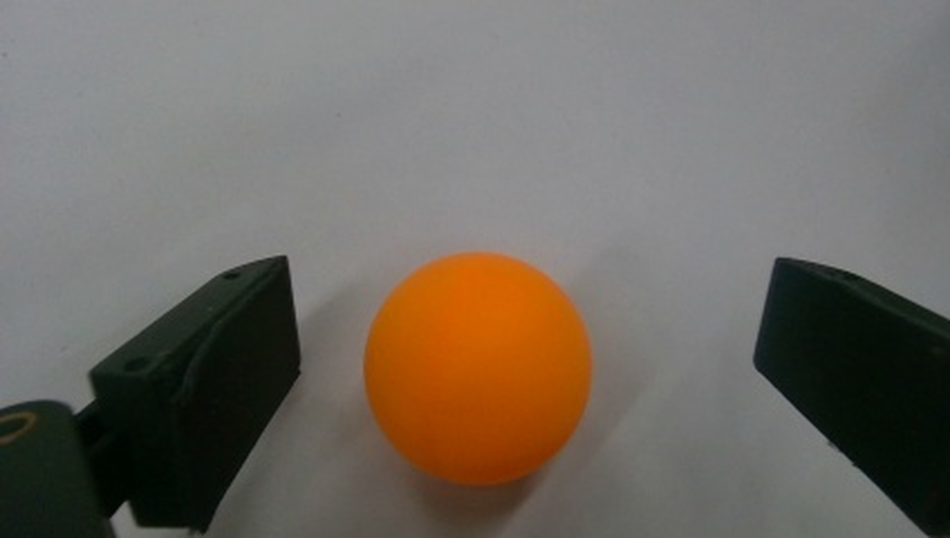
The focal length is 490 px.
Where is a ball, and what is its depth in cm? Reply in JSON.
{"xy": [480, 366], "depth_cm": 7.3}
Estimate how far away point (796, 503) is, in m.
0.11
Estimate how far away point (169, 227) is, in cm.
11.2
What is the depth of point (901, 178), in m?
0.16
